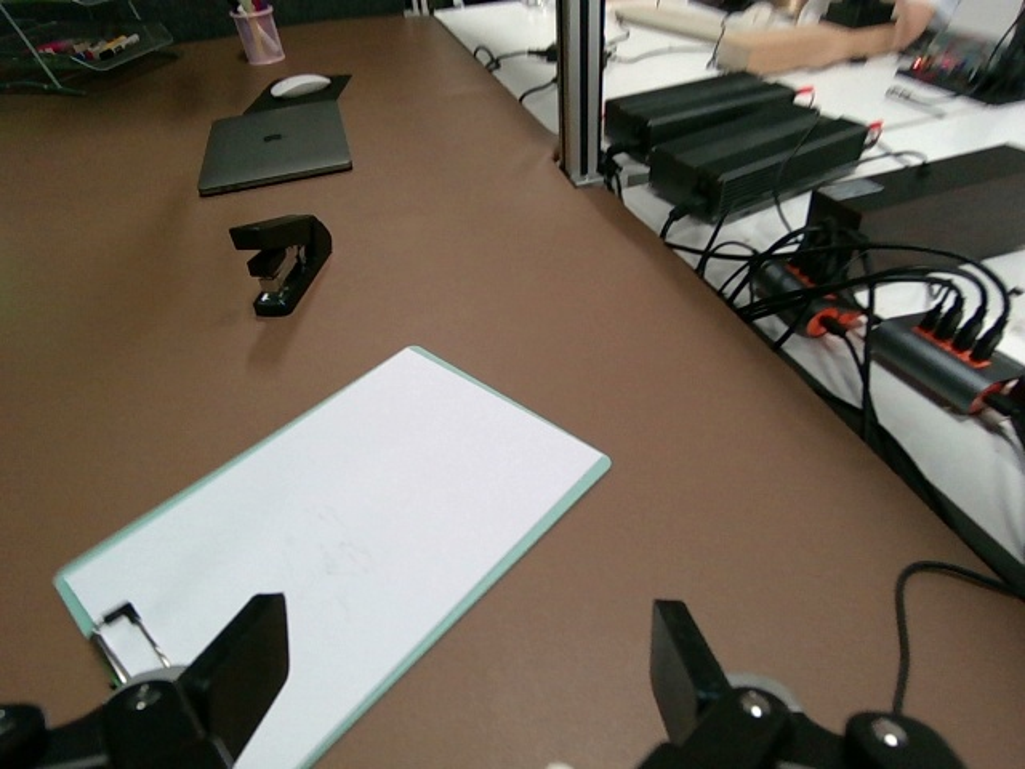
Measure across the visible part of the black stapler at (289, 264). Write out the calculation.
Actual span ≈ 8.1 cm
Edges: (274, 218), (300, 296)
Apparent span = √((300 - 274)² + (296 - 218)²) = 82 px
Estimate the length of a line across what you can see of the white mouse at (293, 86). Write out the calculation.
Actual span ≈ 10.9 cm
Edges: (271, 92), (327, 78)
Apparent span = √((327 - 271)² + (92 - 78)²) = 58 px
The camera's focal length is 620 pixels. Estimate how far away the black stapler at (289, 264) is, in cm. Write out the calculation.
Distance = focal length × actual span / apparent span = 620 × 8.1 / 82 = 61.2 cm
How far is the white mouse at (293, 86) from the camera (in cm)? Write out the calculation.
Distance = focal length × actual span / apparent span = 620 × 10.9 / 58 = 116.5 cm
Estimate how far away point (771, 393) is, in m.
0.483
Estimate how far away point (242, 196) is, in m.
0.837
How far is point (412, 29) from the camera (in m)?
1.538
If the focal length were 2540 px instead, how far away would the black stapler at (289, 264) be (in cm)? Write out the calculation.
Distance = focal length × actual span / apparent span = 2540 × 8.1 / 82 = 250.9 cm
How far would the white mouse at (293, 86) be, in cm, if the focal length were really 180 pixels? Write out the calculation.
Distance = focal length × actual span / apparent span = 180 × 10.9 / 58 = 33.8 cm
